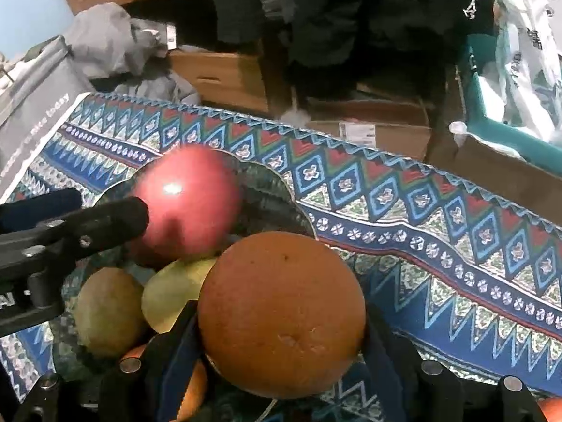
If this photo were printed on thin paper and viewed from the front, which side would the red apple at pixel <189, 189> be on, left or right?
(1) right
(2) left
(2)
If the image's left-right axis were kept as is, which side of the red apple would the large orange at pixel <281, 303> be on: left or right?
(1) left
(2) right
(2)
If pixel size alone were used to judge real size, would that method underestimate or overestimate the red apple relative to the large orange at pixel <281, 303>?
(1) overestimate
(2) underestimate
(2)
